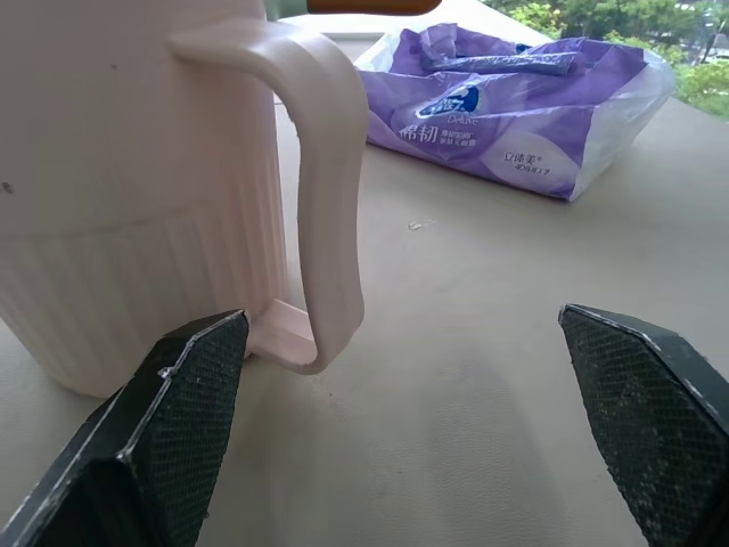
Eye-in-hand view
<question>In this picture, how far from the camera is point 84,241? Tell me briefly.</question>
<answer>Depth: 0.086 m.</answer>
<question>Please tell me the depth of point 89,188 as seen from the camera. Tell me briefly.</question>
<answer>0.081 m.</answer>
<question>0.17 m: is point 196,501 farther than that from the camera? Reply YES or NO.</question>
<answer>NO</answer>
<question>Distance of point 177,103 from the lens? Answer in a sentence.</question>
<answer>It's about 0.084 m away.</answer>
